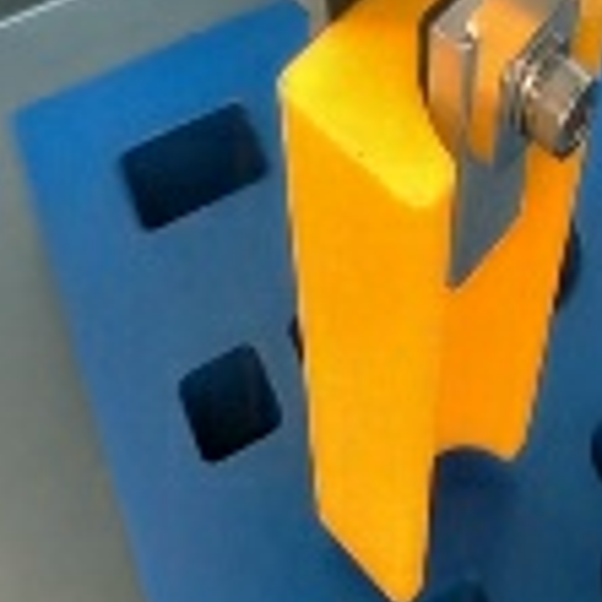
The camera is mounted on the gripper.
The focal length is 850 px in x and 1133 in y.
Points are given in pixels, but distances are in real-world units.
How far do you reckon the point at x=382, y=393 is from the point at x=355, y=290? -> approx. 18 mm
Tell me by how much the point at x=116, y=46 is farther from the camera than the point at x=214, y=479. -> approx. 163 mm
Quick one: the point at x=122, y=105 nearer the lens than the point at x=355, y=290? -> no
I'm checking: the point at x=550, y=485 further than 500 mm from the camera? -> no
How far from the camera would you say the point at x=268, y=311 is? -> approx. 239 mm
Depth estimate for the point at x=382, y=393, please. -> approx. 145 mm
Distance between the point at x=116, y=46 and the point at x=122, y=105 please -> approx. 106 mm
What's the length of the vector from the point at x=268, y=311 to the point at x=550, y=485? -> approx. 84 mm
